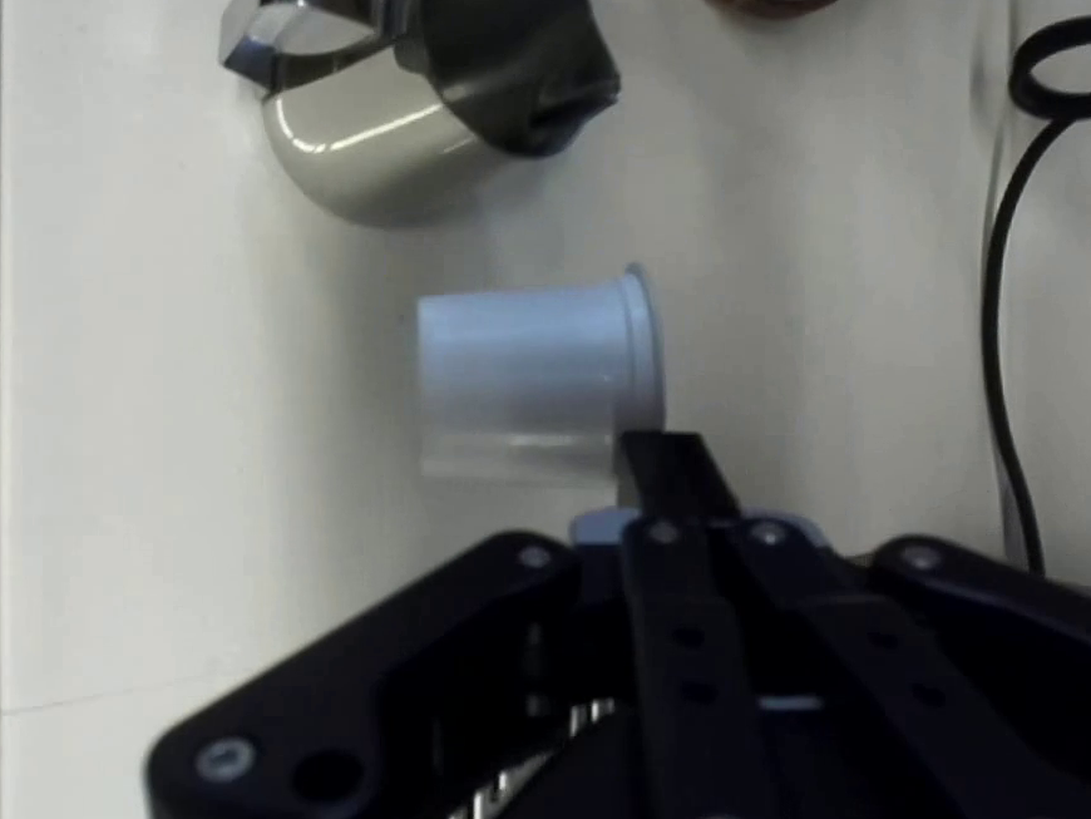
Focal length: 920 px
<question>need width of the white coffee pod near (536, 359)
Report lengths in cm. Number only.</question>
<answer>4.6</answer>
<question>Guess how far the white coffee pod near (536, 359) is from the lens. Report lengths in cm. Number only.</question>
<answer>17.4</answer>
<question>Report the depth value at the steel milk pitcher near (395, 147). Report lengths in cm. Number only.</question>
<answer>26.2</answer>
